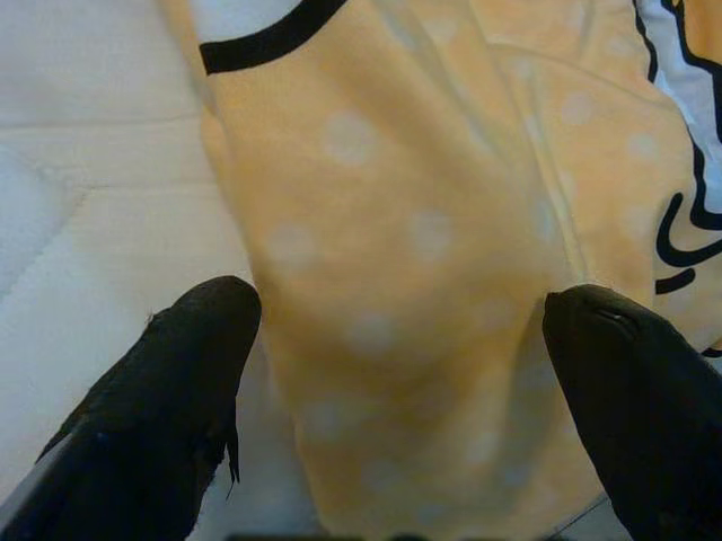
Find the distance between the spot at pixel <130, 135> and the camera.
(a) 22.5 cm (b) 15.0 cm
(b) 15.0 cm
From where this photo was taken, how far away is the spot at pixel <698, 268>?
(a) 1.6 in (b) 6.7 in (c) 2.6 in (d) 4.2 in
(b) 6.7 in
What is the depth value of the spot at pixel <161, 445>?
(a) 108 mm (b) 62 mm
(b) 62 mm
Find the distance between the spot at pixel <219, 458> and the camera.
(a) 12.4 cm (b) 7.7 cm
(b) 7.7 cm
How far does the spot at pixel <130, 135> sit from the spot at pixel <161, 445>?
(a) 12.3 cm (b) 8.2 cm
(a) 12.3 cm
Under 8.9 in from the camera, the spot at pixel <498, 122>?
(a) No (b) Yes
(b) Yes
